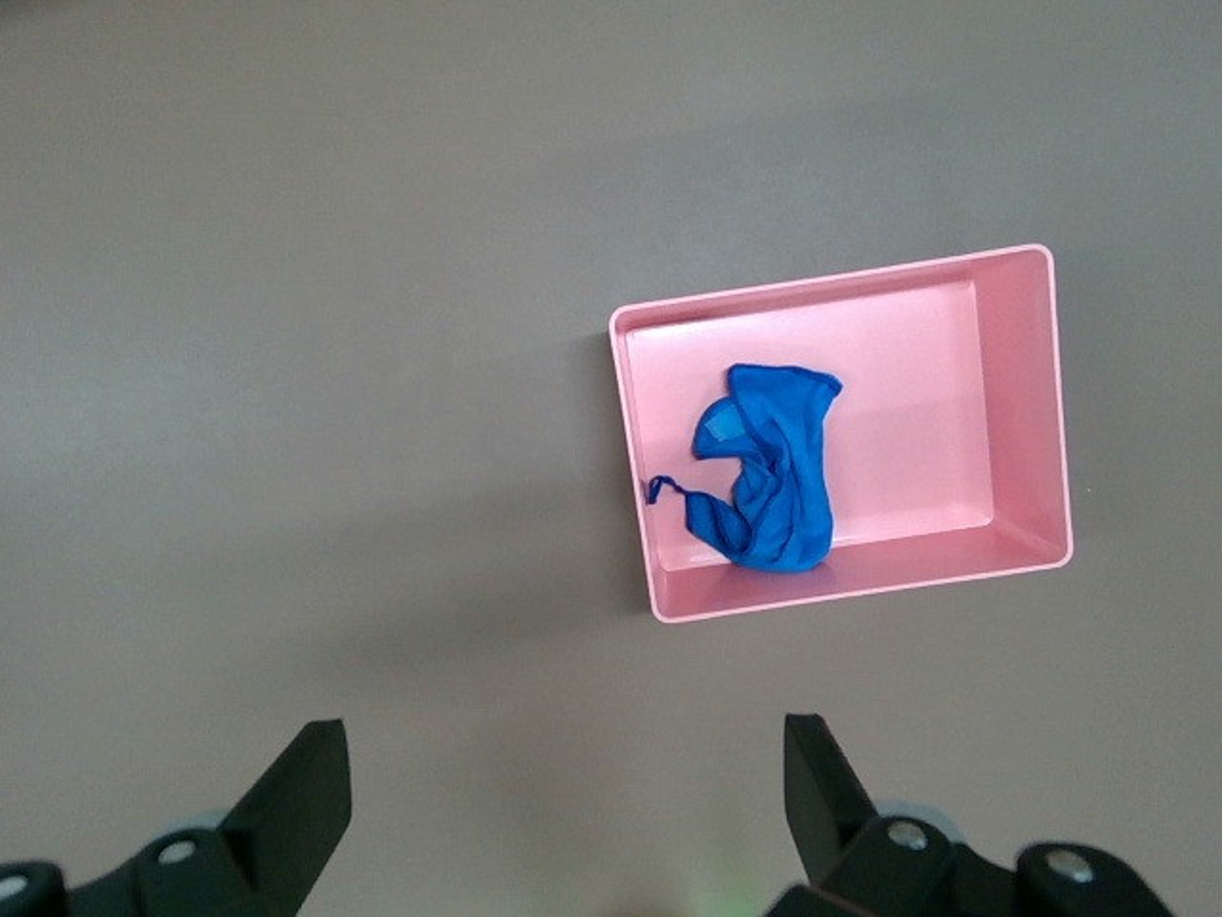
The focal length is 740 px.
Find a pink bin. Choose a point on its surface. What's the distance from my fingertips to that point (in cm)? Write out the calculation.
Where the fingertips would meet: at (566, 730), depth ~ 16.4 cm
Pink bin: at (948, 486), depth ~ 65.1 cm
Ahead = object depth - fingertip depth = 65.1 - 16.4 = 48.7 cm
Right of the fingertips ~ 30.5 cm
Down from the fingertips ~ -3.8 cm
Distance = sqrt(ahead**2 + right**2 + down**2) = sqrt(48.7**2 + 30.5**2 + (-3.8)**2) = 57.6 cm
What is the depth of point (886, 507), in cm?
65.5
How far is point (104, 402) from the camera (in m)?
0.651
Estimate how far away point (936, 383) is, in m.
0.637
